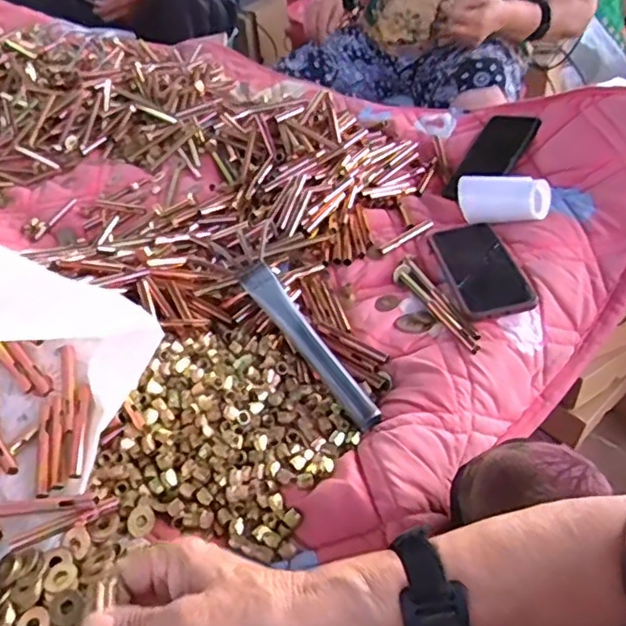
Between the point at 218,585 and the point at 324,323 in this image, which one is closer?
the point at 218,585

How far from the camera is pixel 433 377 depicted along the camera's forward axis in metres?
0.57

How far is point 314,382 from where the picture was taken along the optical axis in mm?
594

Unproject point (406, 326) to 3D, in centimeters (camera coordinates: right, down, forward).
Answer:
(9.8, 1.4, 63.9)

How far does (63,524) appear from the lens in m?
0.49

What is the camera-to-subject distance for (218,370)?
598 mm

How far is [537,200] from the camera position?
710 millimetres

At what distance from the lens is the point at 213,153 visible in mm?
907

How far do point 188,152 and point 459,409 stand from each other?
0.58 metres

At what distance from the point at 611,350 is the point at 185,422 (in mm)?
604

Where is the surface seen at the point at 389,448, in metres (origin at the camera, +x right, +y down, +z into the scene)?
(0.064, 0.114, 0.513)

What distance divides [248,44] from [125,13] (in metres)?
0.51

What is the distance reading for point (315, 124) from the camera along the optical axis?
2.818 ft

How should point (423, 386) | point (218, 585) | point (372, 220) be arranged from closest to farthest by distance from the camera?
point (218, 585) → point (423, 386) → point (372, 220)

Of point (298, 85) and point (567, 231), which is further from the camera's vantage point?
point (298, 85)

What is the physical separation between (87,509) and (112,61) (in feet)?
2.76

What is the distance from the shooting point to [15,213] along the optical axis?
0.90 meters

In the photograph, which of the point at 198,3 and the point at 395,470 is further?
the point at 198,3

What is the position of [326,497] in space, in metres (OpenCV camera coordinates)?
(0.011, 0.151, 0.499)

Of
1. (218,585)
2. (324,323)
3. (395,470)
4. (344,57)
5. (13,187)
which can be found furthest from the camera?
(344,57)

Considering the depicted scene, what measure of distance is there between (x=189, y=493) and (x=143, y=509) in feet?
0.13

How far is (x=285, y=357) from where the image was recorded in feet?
2.02

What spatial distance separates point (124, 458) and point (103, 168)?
569 millimetres
